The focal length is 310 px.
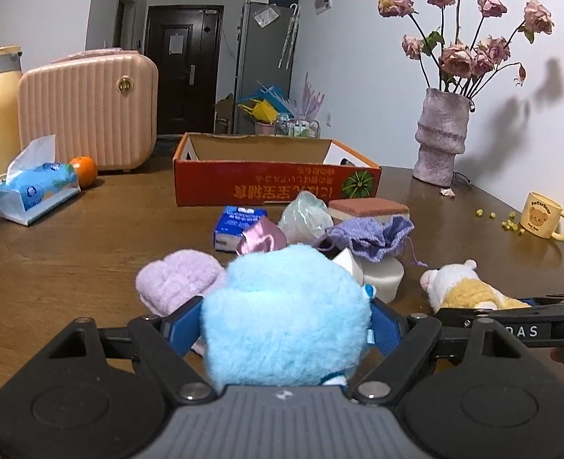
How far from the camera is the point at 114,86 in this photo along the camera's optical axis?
459 mm

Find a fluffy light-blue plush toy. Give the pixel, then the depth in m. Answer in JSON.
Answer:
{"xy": [287, 321], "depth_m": 0.107}

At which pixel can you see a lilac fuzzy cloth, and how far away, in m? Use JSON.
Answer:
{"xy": [179, 280], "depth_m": 0.206}

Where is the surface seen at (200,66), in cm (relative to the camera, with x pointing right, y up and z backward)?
(-125.6, 249.0, -412.1)

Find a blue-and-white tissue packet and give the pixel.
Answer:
[236,227]

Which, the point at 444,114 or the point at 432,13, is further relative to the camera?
the point at 432,13

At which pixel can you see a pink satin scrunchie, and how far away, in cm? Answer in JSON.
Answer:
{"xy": [261, 239], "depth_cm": 27.0}

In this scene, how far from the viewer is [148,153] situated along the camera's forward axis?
56.2 cm

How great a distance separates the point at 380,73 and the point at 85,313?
1.52m

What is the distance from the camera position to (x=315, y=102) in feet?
7.31

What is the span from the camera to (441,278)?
247 millimetres

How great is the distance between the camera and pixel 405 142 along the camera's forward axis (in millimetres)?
1185

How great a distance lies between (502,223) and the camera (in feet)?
1.68

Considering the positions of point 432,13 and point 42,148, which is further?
point 432,13

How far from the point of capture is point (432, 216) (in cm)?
50.6

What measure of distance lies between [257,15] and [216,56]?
1856 millimetres

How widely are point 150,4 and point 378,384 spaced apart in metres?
5.18

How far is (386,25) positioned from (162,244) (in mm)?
1466

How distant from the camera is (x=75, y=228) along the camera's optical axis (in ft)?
1.13

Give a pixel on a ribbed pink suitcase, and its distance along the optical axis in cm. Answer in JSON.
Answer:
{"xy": [88, 112], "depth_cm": 46.5}

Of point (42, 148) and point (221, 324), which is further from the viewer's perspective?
point (42, 148)

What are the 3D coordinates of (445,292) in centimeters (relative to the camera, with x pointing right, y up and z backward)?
(13.9, -5.4, -23.2)
